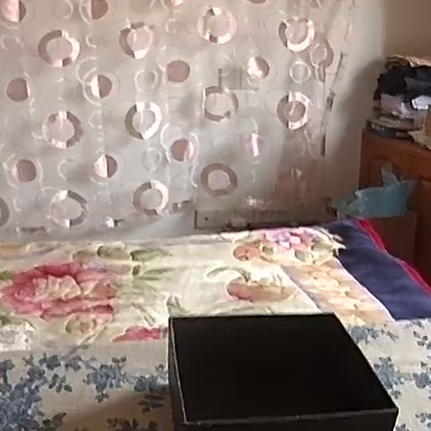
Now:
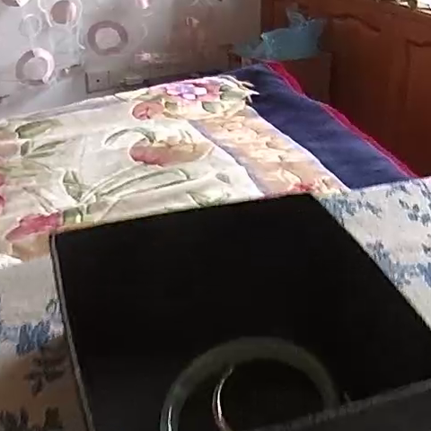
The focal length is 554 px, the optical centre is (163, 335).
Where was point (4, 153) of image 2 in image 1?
[118, 271]
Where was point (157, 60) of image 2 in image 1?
[261, 206]
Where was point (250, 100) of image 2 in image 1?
[338, 252]
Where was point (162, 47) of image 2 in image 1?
[267, 194]
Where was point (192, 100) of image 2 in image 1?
[287, 247]
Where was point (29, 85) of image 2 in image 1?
[143, 214]
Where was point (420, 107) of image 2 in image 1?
out of view
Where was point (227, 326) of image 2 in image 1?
[271, 394]
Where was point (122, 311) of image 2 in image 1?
[206, 372]
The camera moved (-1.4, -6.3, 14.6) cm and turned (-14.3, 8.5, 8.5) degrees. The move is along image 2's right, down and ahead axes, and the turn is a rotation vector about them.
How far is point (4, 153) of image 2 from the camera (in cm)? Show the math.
Same point in image 1: (118, 271)
Lens distortion: too large to triangulate
Depth ≈ 109.6 cm
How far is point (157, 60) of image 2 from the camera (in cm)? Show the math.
Same point in image 1: (261, 206)
Lens distortion: too large to triangulate
Depth ≈ 193.5 cm
